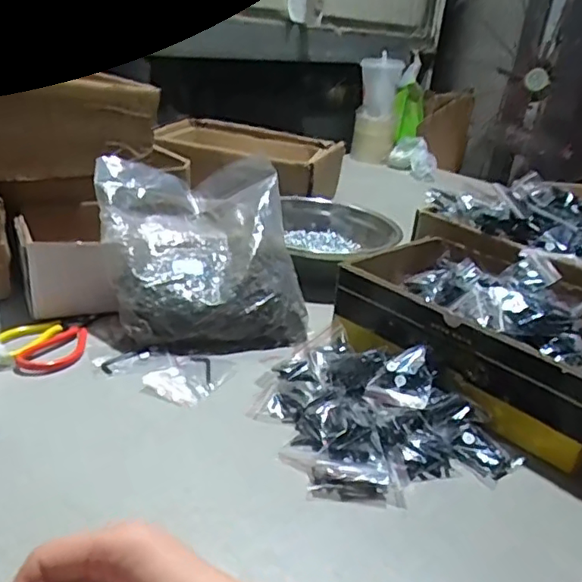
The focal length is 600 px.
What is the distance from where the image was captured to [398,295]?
634mm

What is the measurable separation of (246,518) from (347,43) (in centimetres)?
134.5

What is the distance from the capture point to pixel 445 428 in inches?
21.71

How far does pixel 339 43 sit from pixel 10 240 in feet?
3.490

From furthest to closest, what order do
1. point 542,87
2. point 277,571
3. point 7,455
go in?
1. point 542,87
2. point 7,455
3. point 277,571

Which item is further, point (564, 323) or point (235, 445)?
point (564, 323)

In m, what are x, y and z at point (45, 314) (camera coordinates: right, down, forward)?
(-0.277, 0.027, 0.676)

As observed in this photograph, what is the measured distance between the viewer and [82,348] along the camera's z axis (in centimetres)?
65.4

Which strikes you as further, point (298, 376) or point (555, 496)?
point (298, 376)

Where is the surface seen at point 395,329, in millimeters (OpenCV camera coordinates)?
(123, 45, 703)

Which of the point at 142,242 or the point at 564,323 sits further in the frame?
the point at 142,242

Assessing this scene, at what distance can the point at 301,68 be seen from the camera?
6.131 feet

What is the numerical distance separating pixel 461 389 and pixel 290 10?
1074 millimetres

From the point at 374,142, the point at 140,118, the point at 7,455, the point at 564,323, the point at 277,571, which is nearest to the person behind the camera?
the point at 277,571

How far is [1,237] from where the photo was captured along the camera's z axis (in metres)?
0.688

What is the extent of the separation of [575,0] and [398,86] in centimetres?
112.2

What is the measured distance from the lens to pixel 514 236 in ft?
2.432

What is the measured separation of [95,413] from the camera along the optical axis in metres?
0.548

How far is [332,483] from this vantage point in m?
0.490

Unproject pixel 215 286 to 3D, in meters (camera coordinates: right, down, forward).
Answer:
(-0.085, -0.006, 0.673)

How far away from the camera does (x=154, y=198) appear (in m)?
0.735

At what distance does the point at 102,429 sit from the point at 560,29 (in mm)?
2394

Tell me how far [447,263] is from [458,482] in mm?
334
